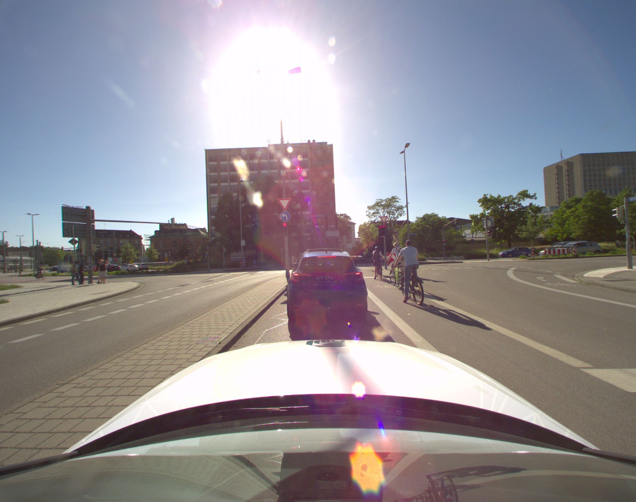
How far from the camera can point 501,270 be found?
14.1 meters

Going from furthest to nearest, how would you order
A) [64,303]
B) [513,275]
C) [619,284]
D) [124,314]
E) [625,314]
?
[513,275] > [64,303] > [619,284] > [124,314] > [625,314]

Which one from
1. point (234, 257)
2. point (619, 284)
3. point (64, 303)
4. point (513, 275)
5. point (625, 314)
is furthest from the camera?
point (234, 257)

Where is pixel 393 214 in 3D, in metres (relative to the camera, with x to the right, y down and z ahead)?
(19.46, -9.66, 65.40)

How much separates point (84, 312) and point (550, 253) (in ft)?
111

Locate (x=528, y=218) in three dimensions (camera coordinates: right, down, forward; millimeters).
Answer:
(35635, -5355, 41139)

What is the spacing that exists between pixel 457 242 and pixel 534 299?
42.1 metres

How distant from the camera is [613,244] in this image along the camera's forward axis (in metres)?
41.7

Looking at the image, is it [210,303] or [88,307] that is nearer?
[210,303]

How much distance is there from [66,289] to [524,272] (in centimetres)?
2717

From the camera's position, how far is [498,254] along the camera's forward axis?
36288 millimetres

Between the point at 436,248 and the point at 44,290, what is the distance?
58999 mm

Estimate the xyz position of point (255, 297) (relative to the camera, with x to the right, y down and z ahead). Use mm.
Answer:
(-2144, 1511, 7634)

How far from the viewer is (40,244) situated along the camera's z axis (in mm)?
53771

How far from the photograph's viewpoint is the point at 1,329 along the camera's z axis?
5.95 m

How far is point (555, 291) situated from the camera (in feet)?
26.3

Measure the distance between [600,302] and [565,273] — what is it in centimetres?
729

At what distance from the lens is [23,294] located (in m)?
13.5

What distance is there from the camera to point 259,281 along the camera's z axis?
13.1 metres

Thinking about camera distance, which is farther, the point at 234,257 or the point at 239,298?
the point at 234,257

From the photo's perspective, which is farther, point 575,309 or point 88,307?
point 88,307

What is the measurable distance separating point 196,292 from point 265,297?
4.68 m

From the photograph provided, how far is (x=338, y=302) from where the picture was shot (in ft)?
16.3
